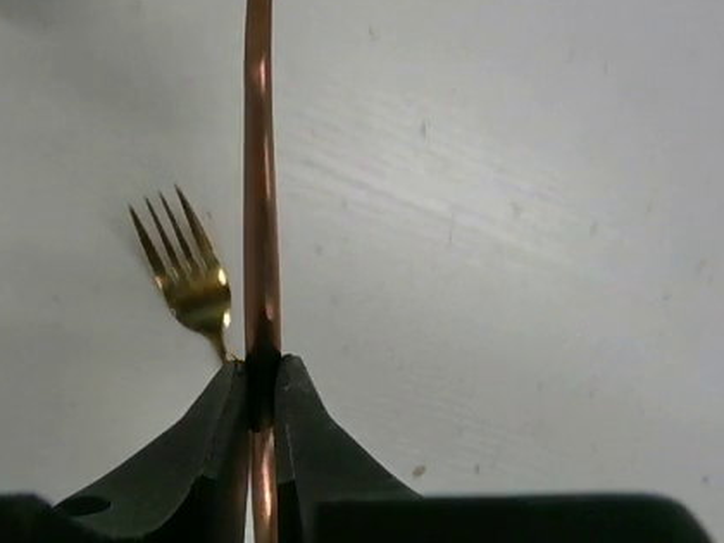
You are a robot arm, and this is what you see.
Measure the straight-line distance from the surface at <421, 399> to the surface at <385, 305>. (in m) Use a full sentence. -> The surface at <385, 305> lies at a distance from the surface at <421, 399> of about 0.041 metres.
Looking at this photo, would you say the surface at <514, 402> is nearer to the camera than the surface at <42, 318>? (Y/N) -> N.
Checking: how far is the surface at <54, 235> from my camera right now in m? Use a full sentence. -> The photo places the surface at <54, 235> at a depth of 0.241 metres.
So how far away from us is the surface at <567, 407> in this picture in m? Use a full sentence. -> From the lens, the surface at <567, 407> is about 0.292 metres away.
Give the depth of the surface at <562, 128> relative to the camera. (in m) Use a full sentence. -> The range from the camera to the surface at <562, 128> is 0.285 metres.
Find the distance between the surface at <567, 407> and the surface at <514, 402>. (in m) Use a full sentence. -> The 3D distance between the surface at <567, 407> and the surface at <514, 402> comes to 0.024 metres.
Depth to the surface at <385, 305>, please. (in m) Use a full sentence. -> Looking through the camera, the surface at <385, 305> is about 0.271 metres away.
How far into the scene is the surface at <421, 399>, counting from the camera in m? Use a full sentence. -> The camera is separated from the surface at <421, 399> by 0.277 metres.
